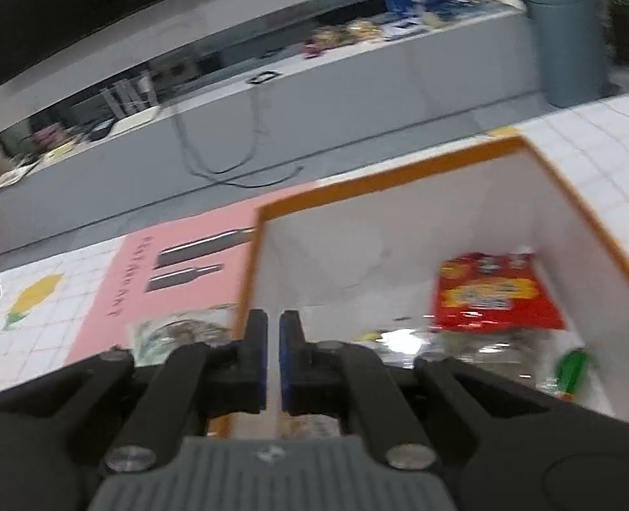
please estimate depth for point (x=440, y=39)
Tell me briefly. About 1.4 meters.
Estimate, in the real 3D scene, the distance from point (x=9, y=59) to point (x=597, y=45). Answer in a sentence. I'd say 2.1 meters.
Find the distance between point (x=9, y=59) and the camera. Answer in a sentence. Its depth is about 1.5 meters.
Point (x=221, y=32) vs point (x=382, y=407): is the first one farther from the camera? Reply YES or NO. YES
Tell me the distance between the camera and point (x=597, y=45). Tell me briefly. Roughly 1.2 meters.
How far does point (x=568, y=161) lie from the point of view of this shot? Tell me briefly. 0.5 meters, roughly.
